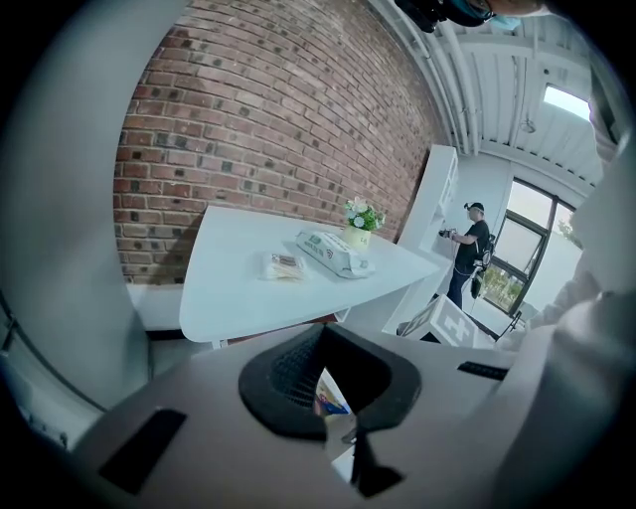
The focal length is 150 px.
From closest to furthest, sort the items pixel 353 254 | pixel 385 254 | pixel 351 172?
pixel 353 254 < pixel 385 254 < pixel 351 172

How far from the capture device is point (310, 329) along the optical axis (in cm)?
9.7

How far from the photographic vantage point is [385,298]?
0.782 m

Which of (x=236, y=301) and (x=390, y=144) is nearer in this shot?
(x=236, y=301)

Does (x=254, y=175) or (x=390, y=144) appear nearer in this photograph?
(x=254, y=175)

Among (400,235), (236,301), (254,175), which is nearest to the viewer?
(236,301)

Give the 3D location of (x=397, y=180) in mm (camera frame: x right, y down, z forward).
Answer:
(686, -642, 1177)

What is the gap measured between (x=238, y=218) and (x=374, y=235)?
103.4cm

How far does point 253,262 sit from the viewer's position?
0.248 m

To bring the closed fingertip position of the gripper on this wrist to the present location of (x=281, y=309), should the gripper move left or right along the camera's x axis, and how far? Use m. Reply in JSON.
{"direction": "left", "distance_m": 0.054}

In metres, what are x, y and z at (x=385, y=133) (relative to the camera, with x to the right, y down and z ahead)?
(0.467, -0.854, 0.862)

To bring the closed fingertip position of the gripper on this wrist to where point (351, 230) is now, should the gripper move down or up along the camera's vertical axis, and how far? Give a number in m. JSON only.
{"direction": "up", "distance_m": 0.138}

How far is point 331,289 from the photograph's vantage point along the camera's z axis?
9.69 inches

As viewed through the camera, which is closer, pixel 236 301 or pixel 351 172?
pixel 236 301

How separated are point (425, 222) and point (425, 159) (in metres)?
0.757

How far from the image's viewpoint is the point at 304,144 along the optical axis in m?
0.625

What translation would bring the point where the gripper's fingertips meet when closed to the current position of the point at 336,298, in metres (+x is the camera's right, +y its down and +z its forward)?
(0.018, 0.019, 0.117)

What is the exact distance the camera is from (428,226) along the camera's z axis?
1.336m

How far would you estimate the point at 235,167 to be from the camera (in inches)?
20.05

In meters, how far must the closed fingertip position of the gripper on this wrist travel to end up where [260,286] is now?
0.125

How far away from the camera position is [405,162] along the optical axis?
114.6cm

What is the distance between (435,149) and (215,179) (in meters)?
1.985

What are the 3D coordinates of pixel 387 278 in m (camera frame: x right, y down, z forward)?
(0.177, 0.070, 0.374)

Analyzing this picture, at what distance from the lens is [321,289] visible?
0.783 feet

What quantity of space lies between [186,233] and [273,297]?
0.598m

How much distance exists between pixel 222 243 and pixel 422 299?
5.711 feet

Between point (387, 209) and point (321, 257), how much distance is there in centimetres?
120.1
